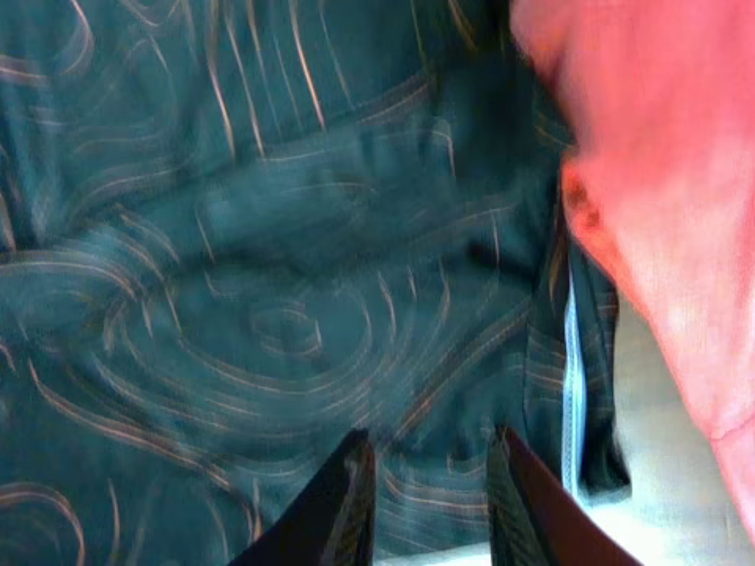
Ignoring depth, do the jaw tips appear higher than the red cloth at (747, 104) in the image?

no

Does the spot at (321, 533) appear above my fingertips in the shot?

no

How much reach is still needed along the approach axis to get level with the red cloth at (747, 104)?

10.6 cm

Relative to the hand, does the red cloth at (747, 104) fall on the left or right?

right

